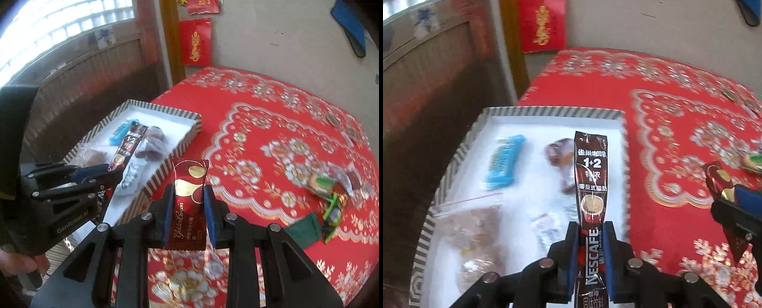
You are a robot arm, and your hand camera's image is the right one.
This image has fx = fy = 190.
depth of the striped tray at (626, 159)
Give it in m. 0.20m
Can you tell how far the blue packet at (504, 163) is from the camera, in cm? 22cm
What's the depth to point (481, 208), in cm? 17cm
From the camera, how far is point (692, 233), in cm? 17cm
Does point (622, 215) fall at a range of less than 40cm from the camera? yes
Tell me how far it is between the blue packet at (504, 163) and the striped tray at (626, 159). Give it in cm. 15cm
